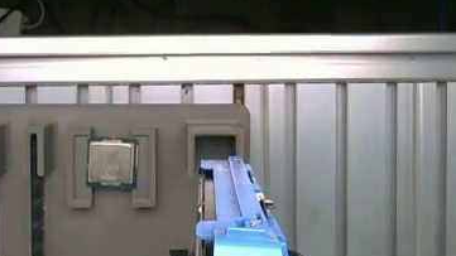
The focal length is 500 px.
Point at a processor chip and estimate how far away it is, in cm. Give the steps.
Position in the image: (113, 155)
Edges: (89, 161), (137, 164)
Size in pixels = √((137 − 89)² + (164 − 161)²) = 48 px
Physical size ≈ 3.5 cm
Distance from the camera = focal length × physical size ÷ size in pixels = 500 × 3.5 ÷ 48 = 36.5 cm
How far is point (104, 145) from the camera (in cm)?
36.4
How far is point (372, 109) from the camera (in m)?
0.390
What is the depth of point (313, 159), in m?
0.390
